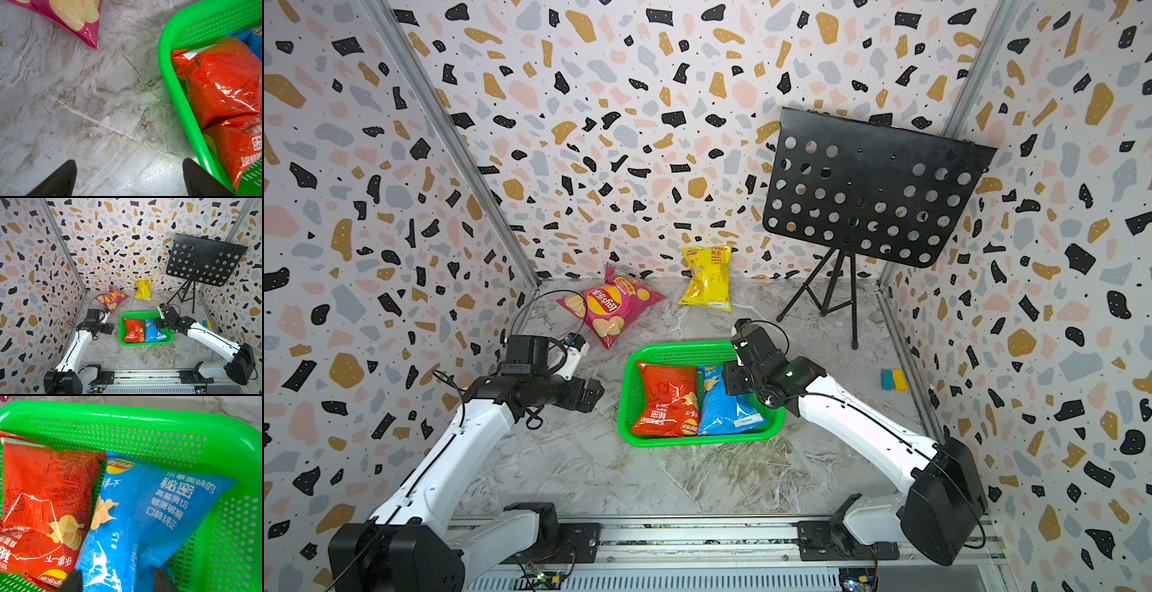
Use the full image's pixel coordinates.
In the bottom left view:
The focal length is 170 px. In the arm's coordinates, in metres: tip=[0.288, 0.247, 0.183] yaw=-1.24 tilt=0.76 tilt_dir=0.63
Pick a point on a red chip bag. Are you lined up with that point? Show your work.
Red chip bag: at (42, 498)
Where the gripper would land if it went straight down: (138, 557)
Offset right in the picture: about -0.122 m
Offset up in the picture: about 0.058 m
Picture right, in the arm's axes = (cos(yaw), sin(yaw)) = (cos(-1.24), sin(-1.24)) = (0.325, -0.946)
Picture up, in the arm's axes = (-sin(yaw), cos(yaw)) = (0.946, 0.325)
Move = offset right * picture right + offset up * picture up = -0.122 * (0.325, -0.946) + 0.058 * (0.946, 0.325) = (0.015, 0.134) m
New position = tip + move = (0.288, 0.247) + (0.015, 0.134) = (0.303, 0.381) m
Distance to move = sqrt(0.015^2 + 0.134^2) = 0.135 m
Lined up (within 0.02 m)? 0.135 >= 0.02, so no
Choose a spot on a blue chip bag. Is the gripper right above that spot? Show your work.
Blue chip bag: at (154, 509)
Where the gripper would land if it went straight down: (138, 557)
Offset right in the picture: about 0.017 m
Offset up in the picture: about 0.043 m
Picture right, in the arm's axes = (cos(yaw), sin(yaw)) = (cos(-1.24), sin(-1.24)) = (0.325, -0.946)
Picture up, in the arm's axes = (-sin(yaw), cos(yaw)) = (0.946, 0.325)
Move = offset right * picture right + offset up * picture up = 0.017 * (0.325, -0.946) + 0.043 * (0.946, 0.325) = (0.046, -0.002) m
New position = tip + move = (0.288, 0.247) + (0.046, -0.002) = (0.334, 0.245) m
Distance to move = sqrt(0.046^2 + (-0.002)^2) = 0.046 m
Lined up (within 0.02 m)? 0.046 >= 0.02, so no
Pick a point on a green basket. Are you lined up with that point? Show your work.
Green basket: at (141, 412)
Where the gripper would land if it went straight down: (138, 557)
Offset right in the picture: about 0.007 m
Offset up in the picture: about 0.144 m
Picture right, in the arm's axes = (cos(yaw), sin(yaw)) = (cos(-1.24), sin(-1.24)) = (0.325, -0.946)
Picture up, in the arm's axes = (-sin(yaw), cos(yaw)) = (0.946, 0.325)
Move = offset right * picture right + offset up * picture up = 0.007 * (0.325, -0.946) + 0.144 * (0.946, 0.325) = (0.138, 0.040) m
New position = tip + move = (0.288, 0.247) + (0.138, 0.040) = (0.426, 0.287) m
Distance to move = sqrt(0.138^2 + 0.040^2) = 0.144 m
Lined up (within 0.02 m)? 0.144 >= 0.02, so no
